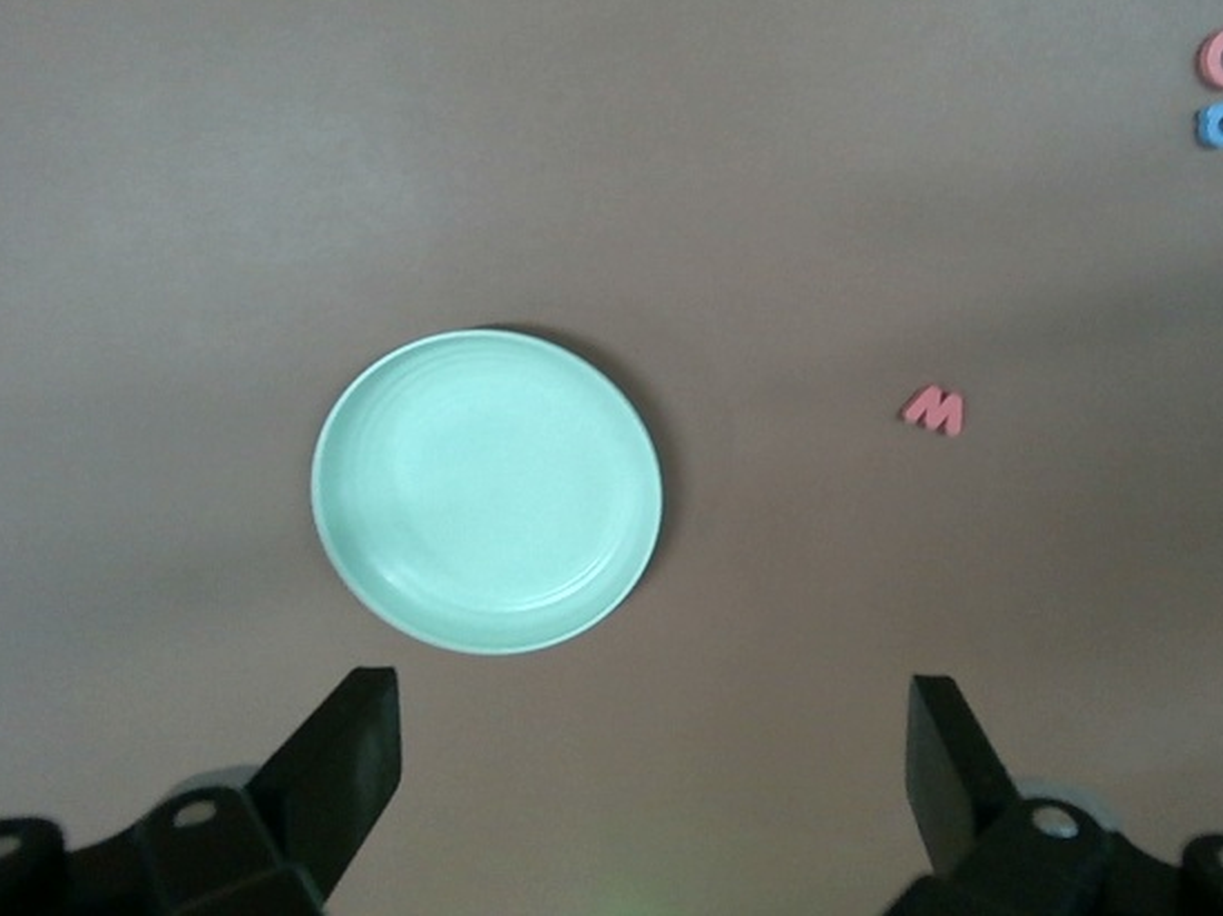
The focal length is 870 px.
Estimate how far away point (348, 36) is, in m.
0.459
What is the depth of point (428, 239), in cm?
48.7
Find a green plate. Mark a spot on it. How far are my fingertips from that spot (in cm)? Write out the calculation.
Where the fingertips would meet: at (656, 717), depth ≈ 16.4 cm
Green plate: at (488, 493), depth ≈ 52.0 cm
Ahead = object depth - fingertip depth = 52.0 - 16.4 = 35.6 cm
Right of the fingertips ≈ -12.3 cm
Down from the fingertips ≈ 0.0 cm
Total distance = √(ahead² + right² + down²) = √(35.6² + (-12.3)² + 0.0²) = 37.7 cm
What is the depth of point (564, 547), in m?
0.530
